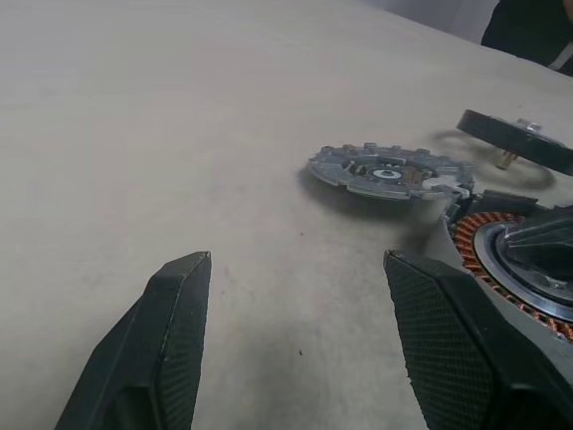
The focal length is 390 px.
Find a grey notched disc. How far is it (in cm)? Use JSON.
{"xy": [372, 170], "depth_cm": 22.8}
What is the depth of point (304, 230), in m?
0.197
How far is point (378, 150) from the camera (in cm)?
24.3
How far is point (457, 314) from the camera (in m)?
0.069
